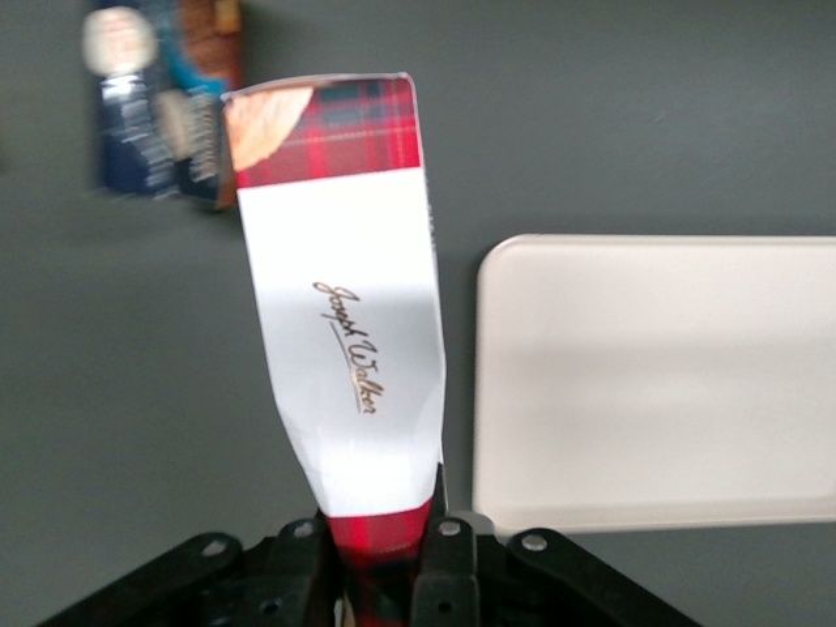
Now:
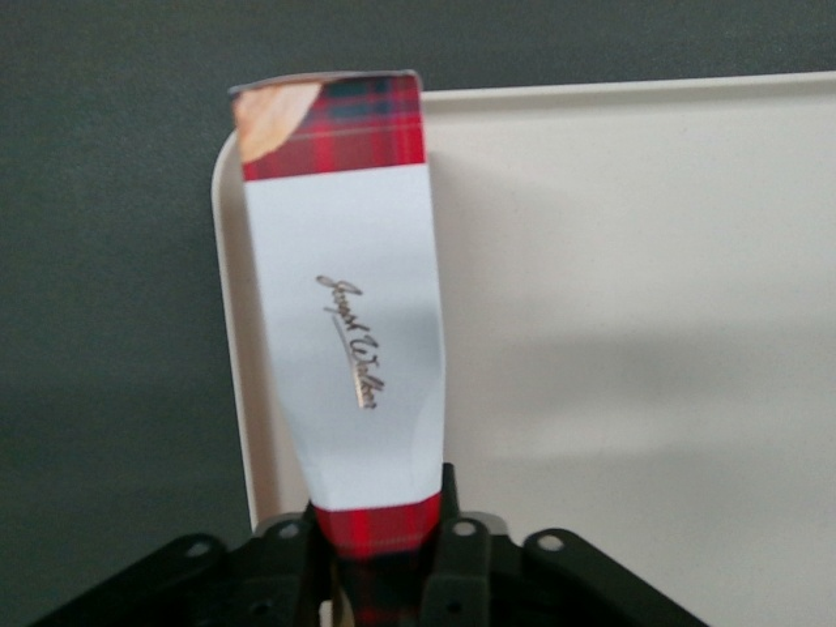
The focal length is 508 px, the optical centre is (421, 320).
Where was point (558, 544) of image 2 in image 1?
on the gripper
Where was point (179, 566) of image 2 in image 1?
on the gripper
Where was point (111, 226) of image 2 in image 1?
hidden
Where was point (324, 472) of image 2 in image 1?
moved
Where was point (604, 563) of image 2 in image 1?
on the gripper
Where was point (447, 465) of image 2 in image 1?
on the gripper
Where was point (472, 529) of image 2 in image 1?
on the gripper
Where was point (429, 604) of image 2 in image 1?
on the gripper
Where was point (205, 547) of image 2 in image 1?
on the gripper
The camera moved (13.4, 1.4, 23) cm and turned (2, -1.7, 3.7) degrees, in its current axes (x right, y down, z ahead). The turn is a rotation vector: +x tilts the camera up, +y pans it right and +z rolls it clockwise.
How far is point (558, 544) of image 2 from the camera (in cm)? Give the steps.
Match in image 1: it moves with the camera, so can't triangulate
Estimated depth ≈ 10.6 cm
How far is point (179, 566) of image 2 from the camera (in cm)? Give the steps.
Match in image 1: it moves with the camera, so can't triangulate
Estimated depth ≈ 10.3 cm
